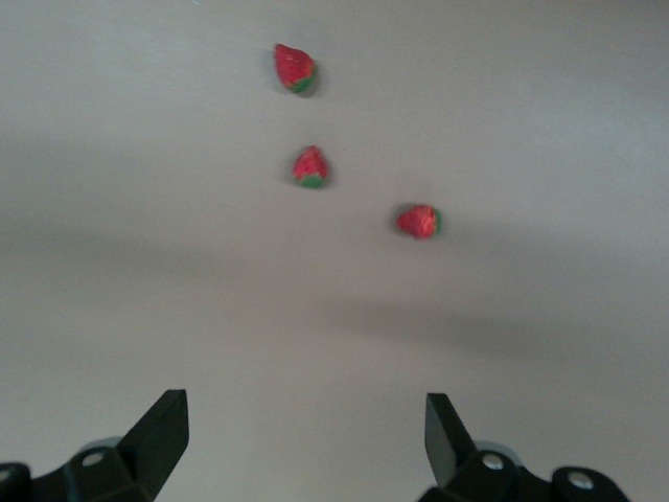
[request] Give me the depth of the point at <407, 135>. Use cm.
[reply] 36.1 centimetres
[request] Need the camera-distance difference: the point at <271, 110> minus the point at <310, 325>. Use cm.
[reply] -5.8 centimetres
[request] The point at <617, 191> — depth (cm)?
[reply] 37.1 centimetres
